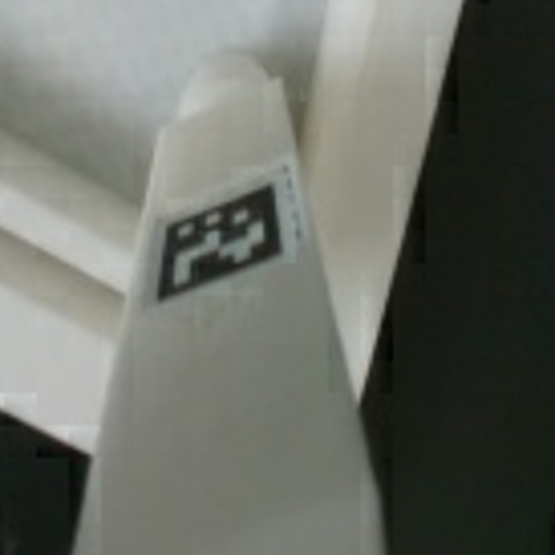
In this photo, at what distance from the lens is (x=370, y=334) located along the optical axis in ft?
0.592

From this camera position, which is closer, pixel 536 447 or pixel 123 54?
pixel 123 54

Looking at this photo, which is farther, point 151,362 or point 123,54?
point 123,54

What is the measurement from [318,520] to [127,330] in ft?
0.141

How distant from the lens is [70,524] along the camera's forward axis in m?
0.215

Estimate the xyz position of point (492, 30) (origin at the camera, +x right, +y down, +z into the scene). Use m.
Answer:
(0.064, -0.042, 0.194)

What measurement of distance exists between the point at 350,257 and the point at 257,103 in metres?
0.041

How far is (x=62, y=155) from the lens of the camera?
0.617 ft

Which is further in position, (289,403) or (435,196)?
(435,196)

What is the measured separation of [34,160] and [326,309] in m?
0.126

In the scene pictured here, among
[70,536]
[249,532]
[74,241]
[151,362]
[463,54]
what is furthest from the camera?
[70,536]

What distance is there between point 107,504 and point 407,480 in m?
0.167

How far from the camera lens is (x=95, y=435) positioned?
181 millimetres

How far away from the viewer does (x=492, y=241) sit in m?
0.208

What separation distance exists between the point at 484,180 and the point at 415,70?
5.0 cm

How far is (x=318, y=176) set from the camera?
6.72 inches

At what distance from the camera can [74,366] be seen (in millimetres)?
177

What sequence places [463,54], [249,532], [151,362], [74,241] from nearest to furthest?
1. [249,532]
2. [151,362]
3. [74,241]
4. [463,54]

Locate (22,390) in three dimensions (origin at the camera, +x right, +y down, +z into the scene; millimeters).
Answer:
(-71, 18, 177)

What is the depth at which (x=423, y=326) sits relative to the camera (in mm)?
212

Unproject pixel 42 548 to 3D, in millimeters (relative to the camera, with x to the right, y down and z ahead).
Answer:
(-80, 52, 216)

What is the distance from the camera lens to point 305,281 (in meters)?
0.090

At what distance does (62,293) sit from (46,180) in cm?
1.9
